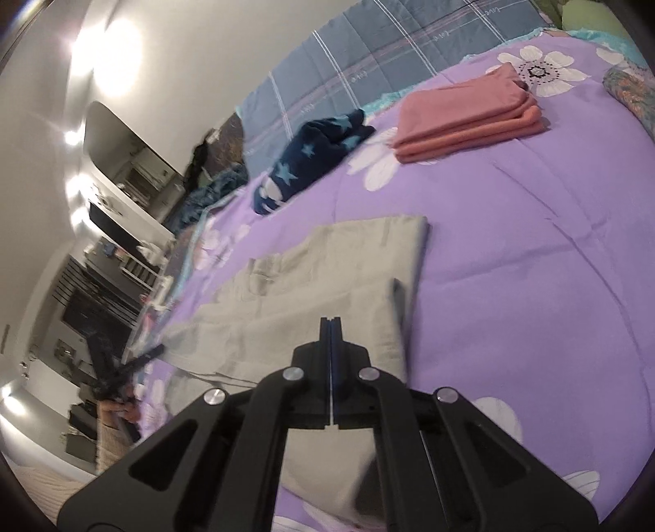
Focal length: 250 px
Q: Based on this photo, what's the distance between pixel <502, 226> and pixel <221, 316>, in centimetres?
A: Somewhere around 39.9 cm.
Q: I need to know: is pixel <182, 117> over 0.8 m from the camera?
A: Yes
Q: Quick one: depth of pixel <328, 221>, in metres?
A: It's roughly 0.338 m from the lens.
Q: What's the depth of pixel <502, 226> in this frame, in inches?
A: Estimated at 6.0 in.
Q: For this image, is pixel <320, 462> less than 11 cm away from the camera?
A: No
